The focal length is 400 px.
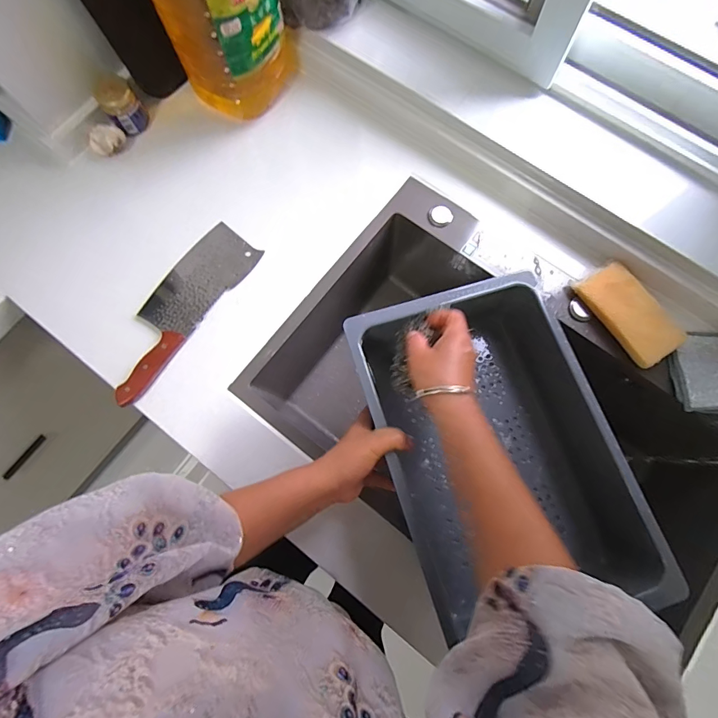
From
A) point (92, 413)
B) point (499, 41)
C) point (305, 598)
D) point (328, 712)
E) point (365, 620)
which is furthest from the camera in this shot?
point (92, 413)

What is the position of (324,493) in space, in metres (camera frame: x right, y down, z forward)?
(-0.035, 0.136, 0.398)

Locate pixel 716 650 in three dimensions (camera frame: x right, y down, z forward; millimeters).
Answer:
(641, 524, 710)

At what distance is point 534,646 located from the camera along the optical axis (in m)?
0.244

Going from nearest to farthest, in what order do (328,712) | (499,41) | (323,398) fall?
(328,712) → (499,41) → (323,398)

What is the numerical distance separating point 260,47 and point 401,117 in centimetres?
26.9

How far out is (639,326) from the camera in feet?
1.811

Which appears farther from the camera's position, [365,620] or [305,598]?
[365,620]

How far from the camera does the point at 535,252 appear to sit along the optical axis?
2.023 feet

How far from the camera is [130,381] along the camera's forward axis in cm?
55.6

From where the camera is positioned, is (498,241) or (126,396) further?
(498,241)

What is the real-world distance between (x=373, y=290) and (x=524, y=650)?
2.168ft

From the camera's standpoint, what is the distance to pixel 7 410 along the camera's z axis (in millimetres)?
843

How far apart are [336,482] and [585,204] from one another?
1.942 feet

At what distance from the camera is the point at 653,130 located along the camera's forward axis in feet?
1.870

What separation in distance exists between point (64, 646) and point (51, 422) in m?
0.942

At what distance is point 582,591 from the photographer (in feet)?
0.843

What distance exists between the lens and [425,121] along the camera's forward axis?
2.372ft

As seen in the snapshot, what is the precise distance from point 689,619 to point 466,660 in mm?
438

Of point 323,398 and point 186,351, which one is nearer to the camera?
point 186,351

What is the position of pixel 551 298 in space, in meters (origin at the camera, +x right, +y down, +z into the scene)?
(0.290, -0.092, 0.594)

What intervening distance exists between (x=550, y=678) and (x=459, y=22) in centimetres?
79.1

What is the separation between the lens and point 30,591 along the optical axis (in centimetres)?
26.5
